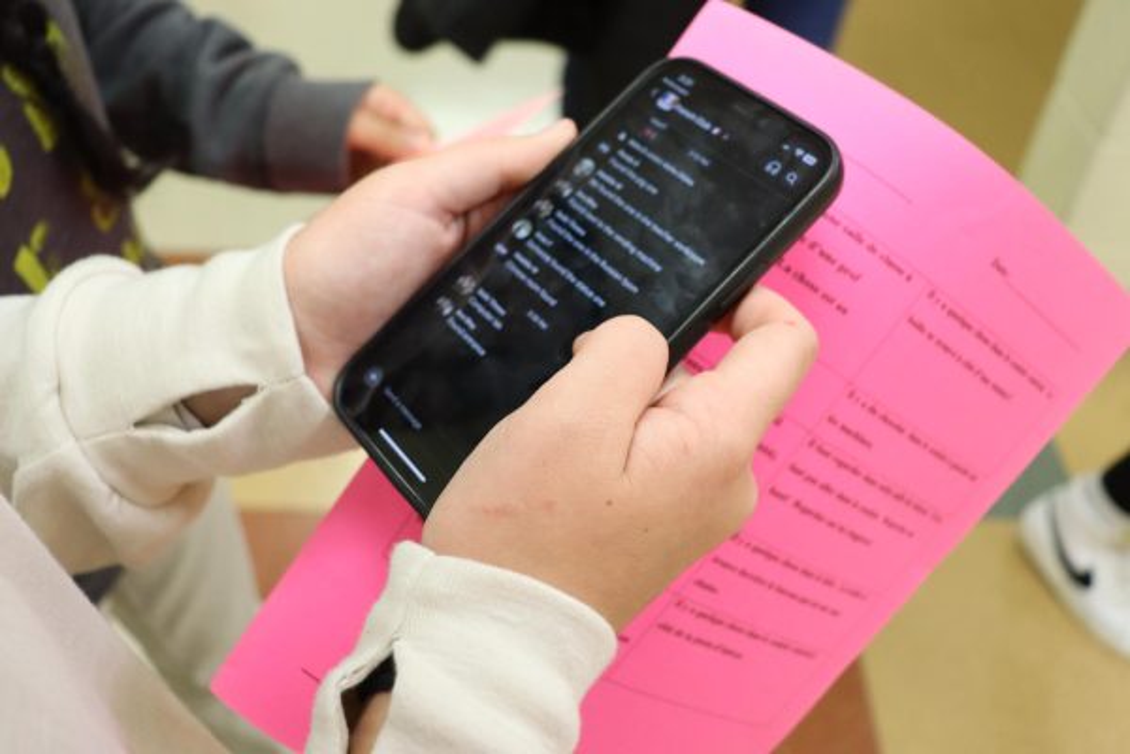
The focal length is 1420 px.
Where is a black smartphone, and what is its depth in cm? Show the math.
Location: (592, 262)
Edge pixels: (358, 436), (791, 115)
Size in the image = √((791 − 358)² + (436 − 115)²) = 539 px
Actual size ≈ 14.2 cm
Depth = focal length × actual size / size in the image = 1420 × 14.2 / 539 = 37.4 cm
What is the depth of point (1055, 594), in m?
0.552
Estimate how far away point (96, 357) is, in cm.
37.7
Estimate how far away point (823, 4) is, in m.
0.549
